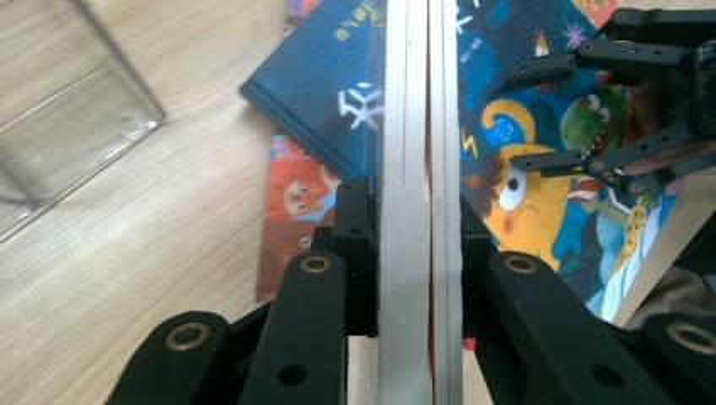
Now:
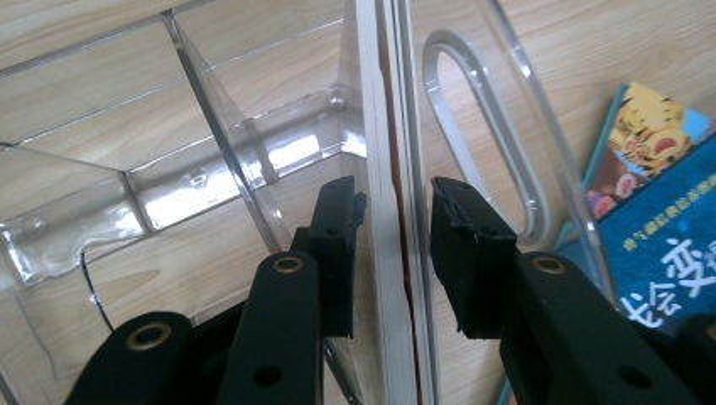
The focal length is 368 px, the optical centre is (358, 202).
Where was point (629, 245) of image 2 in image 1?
[341, 35]
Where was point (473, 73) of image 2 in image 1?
out of view
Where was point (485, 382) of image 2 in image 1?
[253, 228]
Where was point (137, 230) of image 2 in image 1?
out of view
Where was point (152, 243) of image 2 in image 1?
out of view
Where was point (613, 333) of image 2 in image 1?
on the gripper
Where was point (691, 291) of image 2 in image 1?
hidden
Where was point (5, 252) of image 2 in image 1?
out of view
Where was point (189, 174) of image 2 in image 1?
out of view
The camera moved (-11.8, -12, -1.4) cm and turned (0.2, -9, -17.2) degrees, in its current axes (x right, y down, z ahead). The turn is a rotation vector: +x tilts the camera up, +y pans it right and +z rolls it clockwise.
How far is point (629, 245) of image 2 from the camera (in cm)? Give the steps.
Match in image 1: (341, 35)
Lens distortion: small
Corrected for the turn = (341, 35) rotated by (-0.2, 9, 17.2) degrees = (449, 45)
Parallax in y = 45 - 245 = -200 px
Pixels from centre = 45 - 202 = -157 px
Depth = (focal length * move down - pixels from centre * move ahead) / parallax = (368 * (-12) - (-157) * (-1.4)) / (-200) = (-4416 - 219.8) / (-200) = -4635.8 / (-200) = 23.2 cm
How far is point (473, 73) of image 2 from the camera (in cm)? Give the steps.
Match in image 1: out of view, so can't triangulate
Depth ~ 11.1 cm
